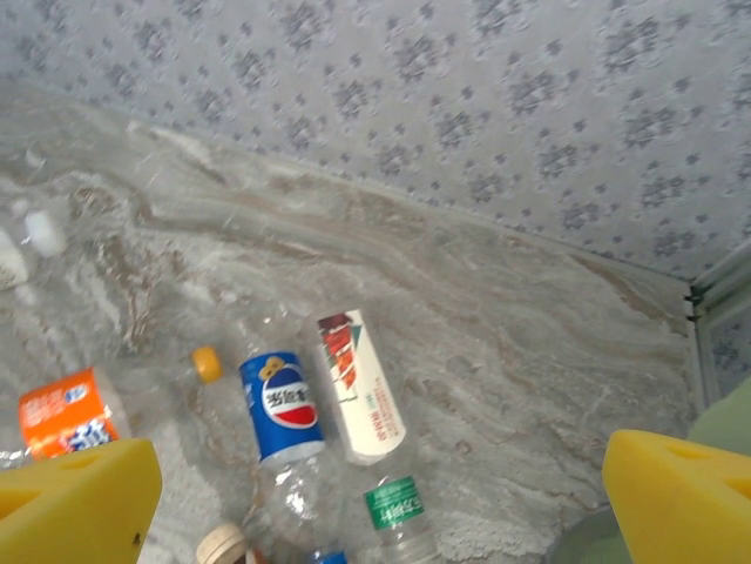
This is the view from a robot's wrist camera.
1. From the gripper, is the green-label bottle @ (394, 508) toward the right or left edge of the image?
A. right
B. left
A. right
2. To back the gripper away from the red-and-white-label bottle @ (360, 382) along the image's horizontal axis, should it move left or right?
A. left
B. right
B. right
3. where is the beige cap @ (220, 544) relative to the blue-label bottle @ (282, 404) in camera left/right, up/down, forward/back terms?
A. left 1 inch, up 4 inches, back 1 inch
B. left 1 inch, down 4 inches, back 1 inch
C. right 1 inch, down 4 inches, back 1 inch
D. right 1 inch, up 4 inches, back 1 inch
B. left 1 inch, down 4 inches, back 1 inch
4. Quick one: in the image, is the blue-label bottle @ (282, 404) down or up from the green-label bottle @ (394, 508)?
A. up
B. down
A. up
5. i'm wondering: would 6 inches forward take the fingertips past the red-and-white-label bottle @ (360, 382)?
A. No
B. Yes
A. No
